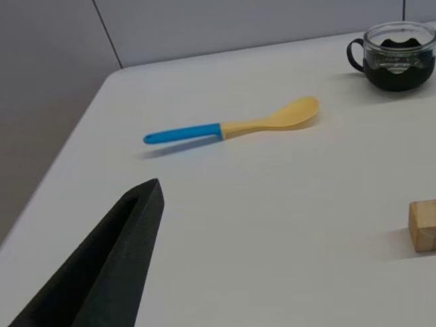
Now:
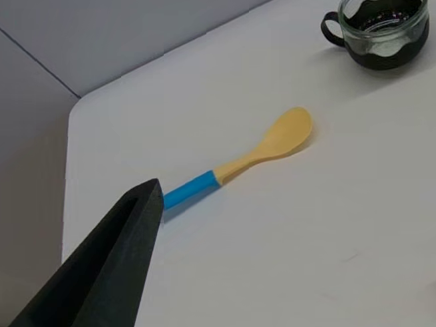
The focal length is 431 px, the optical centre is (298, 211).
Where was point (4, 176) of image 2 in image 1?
[24, 120]
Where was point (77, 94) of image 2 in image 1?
[122, 64]
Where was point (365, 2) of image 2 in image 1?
[387, 40]
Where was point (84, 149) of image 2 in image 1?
[110, 99]
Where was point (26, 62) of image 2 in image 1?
[93, 21]
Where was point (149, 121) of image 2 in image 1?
[177, 91]
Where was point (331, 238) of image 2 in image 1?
[308, 188]
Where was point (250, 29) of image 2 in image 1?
[287, 52]
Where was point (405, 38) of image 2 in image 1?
[413, 61]
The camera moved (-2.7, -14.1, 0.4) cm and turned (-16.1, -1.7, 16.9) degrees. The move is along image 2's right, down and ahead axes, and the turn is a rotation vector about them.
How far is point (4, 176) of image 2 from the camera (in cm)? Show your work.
Same point in image 1: (24, 120)
Lens distortion: small
Without the rotation = (24, 120) rotated by (16.1, 1.7, -16.9) degrees = (-12, 78)
Shift in y = 78 − 176 = -98 px
Pixels from centre = 78 − 211 = -133 px
Depth = (focal length × move down − pixels from centre × move ahead) ÷ shift = (431 × (-14.1) − (-133) × 0.4) ÷ (-98) = (-6077.1 − (-53.2)) ÷ (-98) = -6023.9 ÷ (-98) = 61.5 cm
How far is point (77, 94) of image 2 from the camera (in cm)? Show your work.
Same point in image 1: (122, 64)
Lens distortion: small
Without the rotation = (122, 64) rotated by (16.1, 1.7, -16.9) degrees = (57, -17)
Shift in y = -17 − 94 = -111 px
Pixels from centre = -17 − 211 = -228 px
Depth = (focal length × move down − pixels from centre × move ahead) ÷ shift = (431 × (-14.1) − (-228) × 0.4) ÷ (-111) = (-6077.1 − (-91.2)) ÷ (-111) = -5985.9 ÷ (-111) = 53.9 cm
